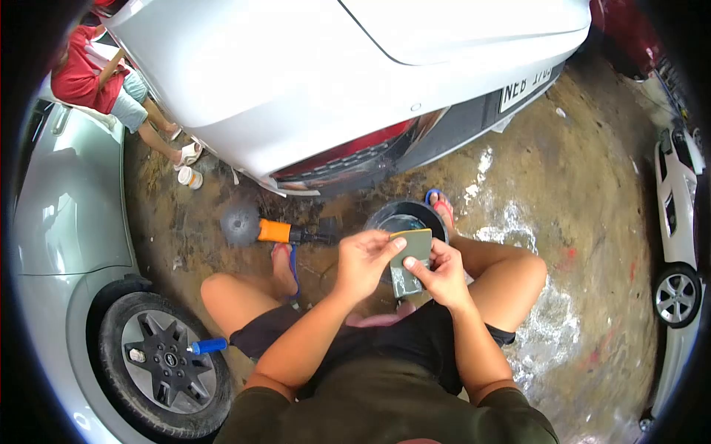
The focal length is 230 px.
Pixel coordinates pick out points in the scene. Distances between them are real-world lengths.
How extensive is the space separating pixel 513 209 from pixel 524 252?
51.9 cm

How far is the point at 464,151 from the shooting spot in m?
0.916

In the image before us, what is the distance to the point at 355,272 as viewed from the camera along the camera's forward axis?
341 mm

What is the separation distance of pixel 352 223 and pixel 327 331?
1.990 ft

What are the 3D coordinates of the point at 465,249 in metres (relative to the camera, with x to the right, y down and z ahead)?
(0.316, 0.074, 0.660)

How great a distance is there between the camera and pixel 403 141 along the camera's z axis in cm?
42.2

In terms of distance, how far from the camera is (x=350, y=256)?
1.140 ft

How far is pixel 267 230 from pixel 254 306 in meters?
0.453

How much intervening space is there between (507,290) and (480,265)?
0.572 ft

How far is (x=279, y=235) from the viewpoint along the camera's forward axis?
0.836 meters

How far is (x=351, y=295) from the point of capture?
340 mm

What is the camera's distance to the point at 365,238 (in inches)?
14.19

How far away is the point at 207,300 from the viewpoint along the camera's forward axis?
0.397 meters

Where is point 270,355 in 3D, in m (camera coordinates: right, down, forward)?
(-0.154, 0.216, 0.313)

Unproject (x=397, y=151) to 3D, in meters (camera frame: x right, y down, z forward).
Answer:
(0.069, -0.152, 0.446)

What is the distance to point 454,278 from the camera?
34.7 centimetres

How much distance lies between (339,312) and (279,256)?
1.897 feet

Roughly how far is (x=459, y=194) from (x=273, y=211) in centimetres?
81.2
